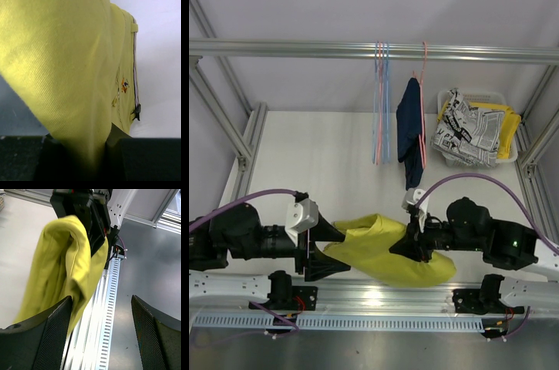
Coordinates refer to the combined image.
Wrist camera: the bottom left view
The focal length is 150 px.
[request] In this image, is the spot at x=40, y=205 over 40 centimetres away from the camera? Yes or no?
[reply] Yes
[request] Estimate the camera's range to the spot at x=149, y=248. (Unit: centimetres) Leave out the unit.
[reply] 69.9
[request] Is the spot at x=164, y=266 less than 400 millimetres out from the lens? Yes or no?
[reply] No
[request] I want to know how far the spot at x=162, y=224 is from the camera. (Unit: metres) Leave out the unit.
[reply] 0.805
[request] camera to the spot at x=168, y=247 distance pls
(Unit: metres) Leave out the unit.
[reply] 0.724
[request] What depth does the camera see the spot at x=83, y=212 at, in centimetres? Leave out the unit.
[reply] 20.8
